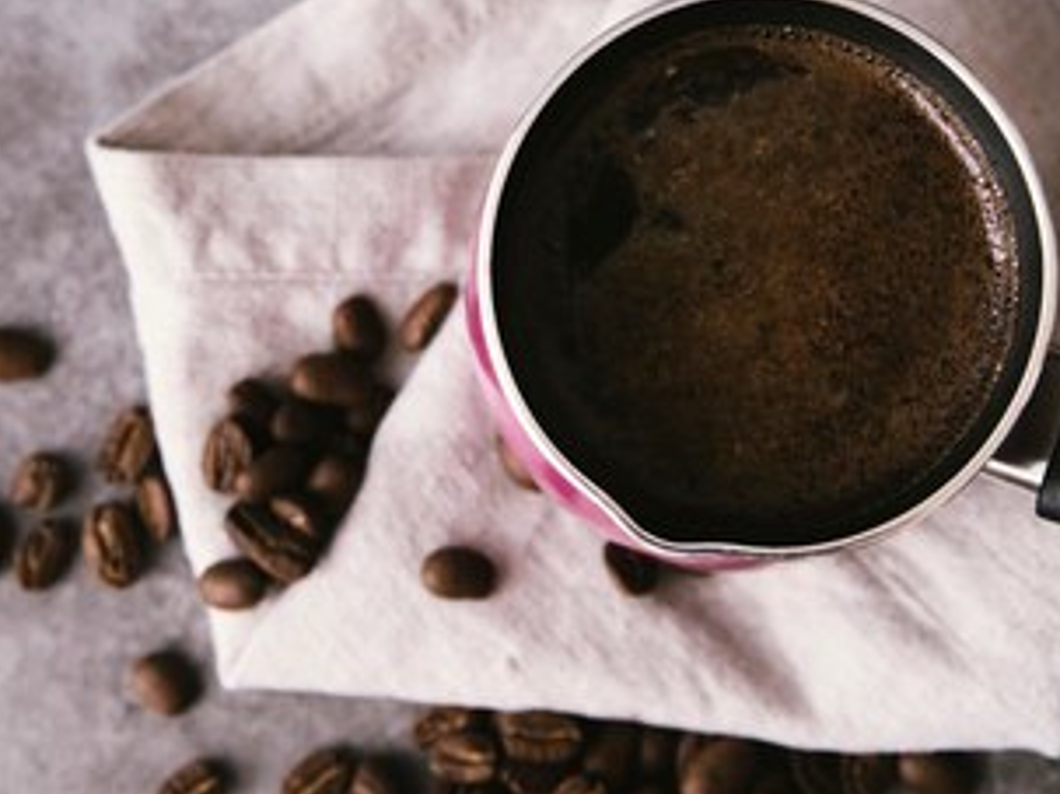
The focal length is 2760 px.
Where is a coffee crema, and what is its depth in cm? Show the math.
Pixel: (764, 285)
Edge pixels: (722, 26), (806, 536)
Size in the image = sqrt((806 - 722)^2 + (536 - 26)^2) = 517 px
True size: about 8.3 cm
Depth = focal length * true size / size in the image = 2760 * 8.3 / 517 = 44.3 cm
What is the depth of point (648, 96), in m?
0.45
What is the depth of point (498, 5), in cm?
51.4
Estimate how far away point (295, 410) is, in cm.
50.6
